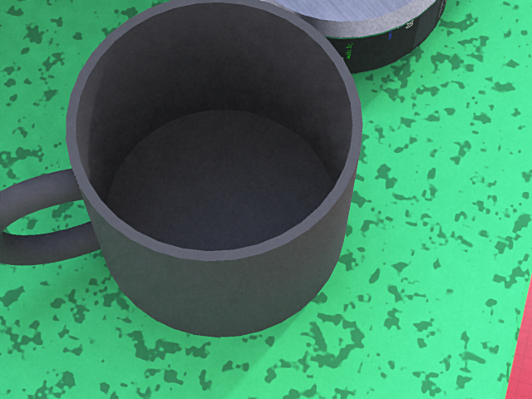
| depth of the mug at (x=204, y=165) (cm) | 43 |
| depth to the spot at (x=363, y=30) (cm) | 41 |
| the spot at (x=153, y=52) depth value (cm) | 38 |
| deeper object, the spot at (x=130, y=243) vs the spot at (x=198, y=246) | spot at (x=198, y=246) |
